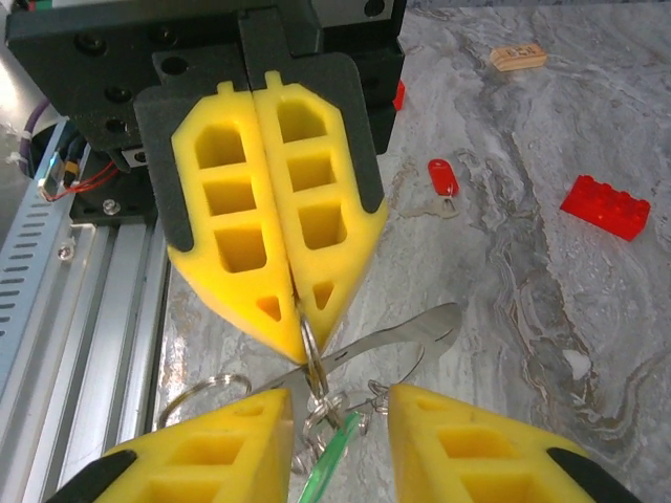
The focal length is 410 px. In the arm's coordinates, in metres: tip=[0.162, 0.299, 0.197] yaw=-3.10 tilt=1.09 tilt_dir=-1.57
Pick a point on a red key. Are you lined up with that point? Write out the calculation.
Red key: at (444, 178)
Spot straight below the gripper: (322, 498)
Gap right in the picture ≈ 0.112 m
Gap up in the picture ≈ 0.258 m
Picture right, in the arm's axes = (cos(yaw), sin(yaw)) = (cos(-3.10), sin(-3.10)) = (-0.999, -0.042)
Picture up, in the arm's axes = (-sin(yaw), cos(yaw)) = (0.042, -0.999)
Move = gap right · picture right + gap up · picture up = 0.112 · (-0.999, -0.042) + 0.258 · (0.042, -0.999) = (-0.101, -0.262) m
Target = tip + move = (0.162, 0.299) + (-0.101, -0.262) = (0.061, 0.037) m
Length of the move = √((-0.101)² + (-0.262)²) = 0.281 m
Lined up (within 0.02 m)? 0.281 ≥ 0.02, so no
